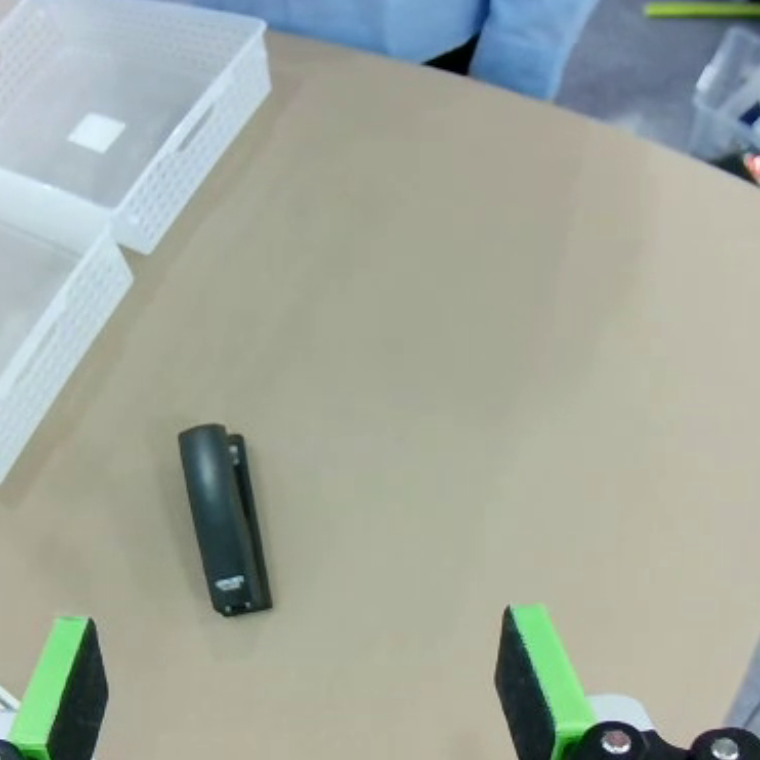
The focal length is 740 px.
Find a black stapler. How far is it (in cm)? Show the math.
Location: (224, 519)
Endpoints: (208, 425), (242, 613)
Apparent size = √((242 − 208)² + (613 − 425)²) = 191 px
Physical size ≈ 11.6 cm
Distance = focal length × physical size ÷ apparent size = 740 × 11.6 ÷ 191 = 44.9 cm
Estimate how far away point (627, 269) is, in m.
0.49
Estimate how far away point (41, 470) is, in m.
0.53
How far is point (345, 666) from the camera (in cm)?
43.6
